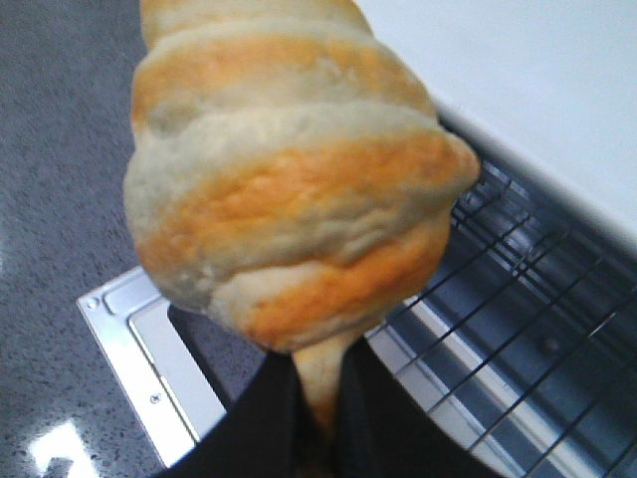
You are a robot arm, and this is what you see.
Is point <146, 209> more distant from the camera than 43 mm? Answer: yes
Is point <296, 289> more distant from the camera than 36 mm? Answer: yes
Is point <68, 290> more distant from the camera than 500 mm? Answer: no
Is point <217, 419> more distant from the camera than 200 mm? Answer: yes
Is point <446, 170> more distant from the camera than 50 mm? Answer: yes
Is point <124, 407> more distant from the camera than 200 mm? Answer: yes
